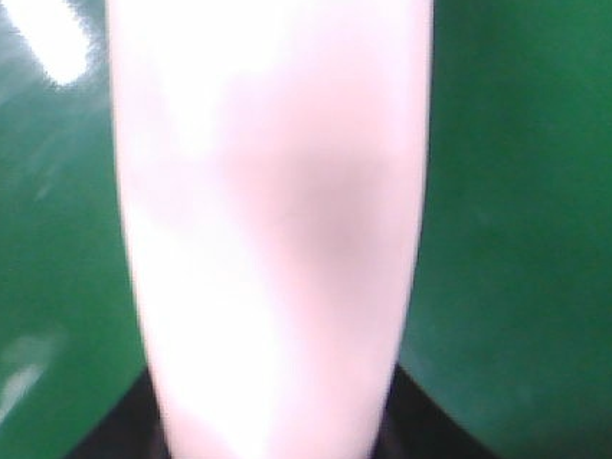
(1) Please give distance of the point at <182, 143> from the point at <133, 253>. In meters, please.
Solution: 0.020 m.
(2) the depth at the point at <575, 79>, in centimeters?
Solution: 22.0 cm.
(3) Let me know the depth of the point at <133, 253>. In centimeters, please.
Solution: 9.2 cm.
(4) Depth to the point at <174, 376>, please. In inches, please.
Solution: 3.7 in.
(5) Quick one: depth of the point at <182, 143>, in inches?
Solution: 3.2 in.
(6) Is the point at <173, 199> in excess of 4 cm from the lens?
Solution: Yes.
